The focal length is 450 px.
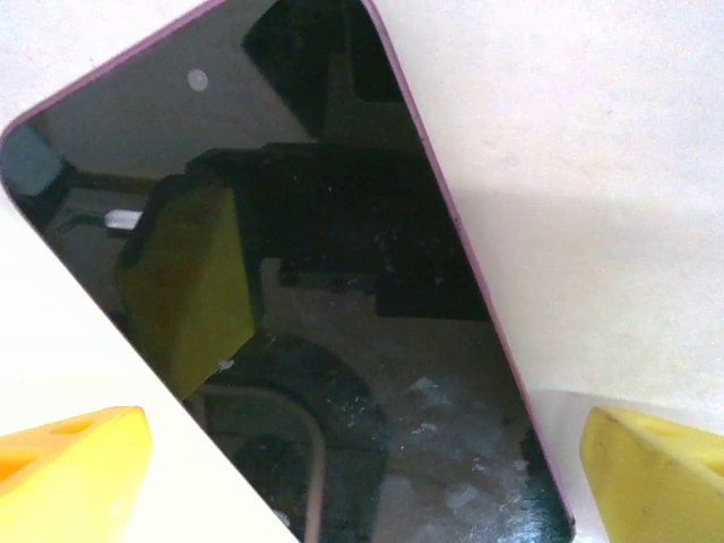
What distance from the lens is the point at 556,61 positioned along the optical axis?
0.073 m

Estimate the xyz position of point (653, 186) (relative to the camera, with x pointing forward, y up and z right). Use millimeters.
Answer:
(81, 16, 54)

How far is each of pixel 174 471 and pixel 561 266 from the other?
0.367ft

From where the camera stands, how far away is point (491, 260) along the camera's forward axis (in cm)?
8.9

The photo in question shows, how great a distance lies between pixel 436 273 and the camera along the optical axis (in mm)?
87

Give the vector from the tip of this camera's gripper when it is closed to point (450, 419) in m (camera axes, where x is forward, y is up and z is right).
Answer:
(0.010, -0.001, 0.020)

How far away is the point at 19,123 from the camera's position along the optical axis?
8.1cm

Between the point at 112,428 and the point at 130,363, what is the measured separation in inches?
0.99

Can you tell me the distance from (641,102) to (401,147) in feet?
0.137

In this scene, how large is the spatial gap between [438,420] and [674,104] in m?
0.078

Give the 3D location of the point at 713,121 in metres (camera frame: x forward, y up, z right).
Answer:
(0.076, 0.026, 0.061)

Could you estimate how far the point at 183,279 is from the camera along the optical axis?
9.2 centimetres

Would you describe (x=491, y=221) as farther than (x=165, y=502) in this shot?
No

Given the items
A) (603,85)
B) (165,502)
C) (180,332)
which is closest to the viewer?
(603,85)

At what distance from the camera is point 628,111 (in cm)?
7.6

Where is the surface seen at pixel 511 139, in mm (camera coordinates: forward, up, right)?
(79, 24, 27)

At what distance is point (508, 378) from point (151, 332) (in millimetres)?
80

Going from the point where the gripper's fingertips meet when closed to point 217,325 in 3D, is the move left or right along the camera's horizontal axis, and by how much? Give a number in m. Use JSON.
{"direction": "left", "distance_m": 0.032}

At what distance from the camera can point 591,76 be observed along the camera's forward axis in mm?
74

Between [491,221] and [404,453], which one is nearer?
[491,221]

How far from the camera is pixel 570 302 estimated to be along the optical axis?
92mm

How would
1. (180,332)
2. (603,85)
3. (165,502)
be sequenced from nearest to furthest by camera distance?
1. (603,85)
2. (180,332)
3. (165,502)

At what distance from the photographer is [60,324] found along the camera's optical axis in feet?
0.331

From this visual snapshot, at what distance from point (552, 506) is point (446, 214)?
0.086 m

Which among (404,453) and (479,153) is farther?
(404,453)

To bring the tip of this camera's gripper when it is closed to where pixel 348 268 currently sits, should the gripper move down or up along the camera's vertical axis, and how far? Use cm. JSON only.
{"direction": "up", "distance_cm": 3.4}

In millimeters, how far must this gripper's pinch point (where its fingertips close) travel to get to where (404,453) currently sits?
21
